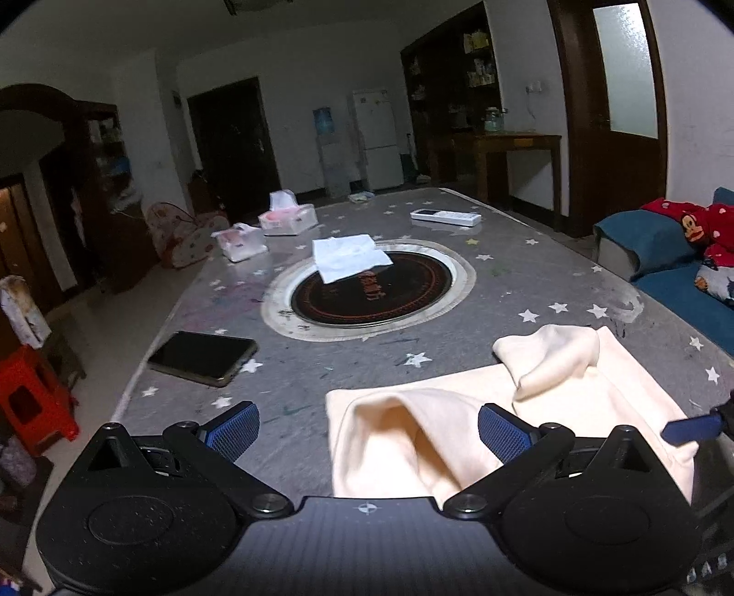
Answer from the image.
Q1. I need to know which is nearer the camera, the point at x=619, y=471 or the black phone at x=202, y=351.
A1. point at x=619, y=471

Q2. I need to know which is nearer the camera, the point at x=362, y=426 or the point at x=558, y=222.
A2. point at x=362, y=426

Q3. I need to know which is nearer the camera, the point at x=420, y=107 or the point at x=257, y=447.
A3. point at x=257, y=447

